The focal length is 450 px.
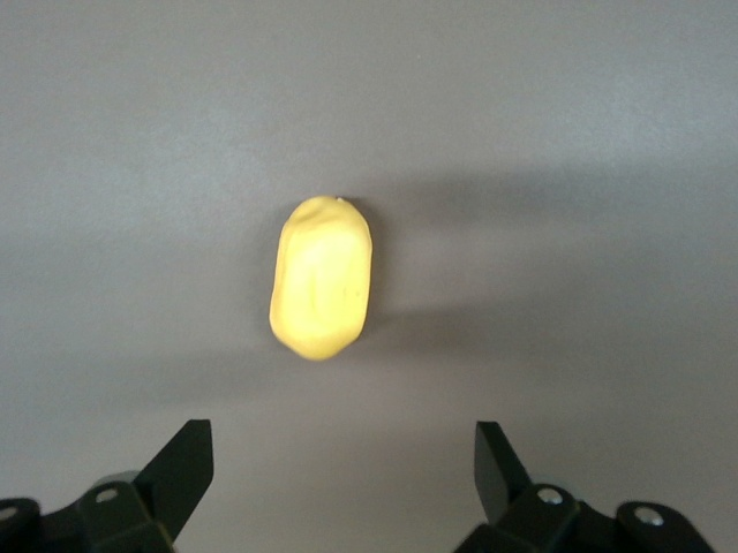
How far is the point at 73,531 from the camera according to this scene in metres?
0.099

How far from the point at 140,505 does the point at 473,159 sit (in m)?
0.234

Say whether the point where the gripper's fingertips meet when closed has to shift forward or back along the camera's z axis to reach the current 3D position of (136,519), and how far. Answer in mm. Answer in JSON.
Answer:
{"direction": "back", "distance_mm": 71}

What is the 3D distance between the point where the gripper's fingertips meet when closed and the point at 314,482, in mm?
168

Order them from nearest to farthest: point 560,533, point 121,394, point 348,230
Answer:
point 560,533 → point 348,230 → point 121,394

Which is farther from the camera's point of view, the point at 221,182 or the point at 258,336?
the point at 258,336

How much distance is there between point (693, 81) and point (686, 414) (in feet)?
0.696

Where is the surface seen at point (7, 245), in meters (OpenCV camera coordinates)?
(-0.227, -0.022, 0.275)

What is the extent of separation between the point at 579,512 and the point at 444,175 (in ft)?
0.662

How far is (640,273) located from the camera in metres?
0.279

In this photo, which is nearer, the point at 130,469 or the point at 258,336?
the point at 258,336

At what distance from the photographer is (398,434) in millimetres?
303

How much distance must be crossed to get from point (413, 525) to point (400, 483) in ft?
0.119

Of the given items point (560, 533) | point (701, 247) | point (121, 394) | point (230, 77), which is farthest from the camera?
point (121, 394)

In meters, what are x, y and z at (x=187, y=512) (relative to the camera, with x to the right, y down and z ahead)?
(-0.055, 0.068, 0.131)

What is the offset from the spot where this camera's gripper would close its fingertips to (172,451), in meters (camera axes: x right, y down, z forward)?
(-0.047, -0.014, -0.038)

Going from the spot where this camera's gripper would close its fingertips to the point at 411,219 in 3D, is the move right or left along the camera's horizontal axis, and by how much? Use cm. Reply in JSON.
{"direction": "right", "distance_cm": 3.4}

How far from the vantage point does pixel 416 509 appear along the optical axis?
0.315 metres

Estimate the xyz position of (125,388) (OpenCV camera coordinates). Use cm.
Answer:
(-16.5, 7.2, 29.5)

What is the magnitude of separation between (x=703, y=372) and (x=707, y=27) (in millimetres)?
211

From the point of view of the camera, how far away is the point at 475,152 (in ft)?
0.864

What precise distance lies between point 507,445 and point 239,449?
227 millimetres

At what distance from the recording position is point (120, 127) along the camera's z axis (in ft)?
0.854

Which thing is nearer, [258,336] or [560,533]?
[560,533]

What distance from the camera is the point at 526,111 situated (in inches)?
10.18

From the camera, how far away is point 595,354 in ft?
0.954

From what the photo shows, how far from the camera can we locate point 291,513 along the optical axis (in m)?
0.315
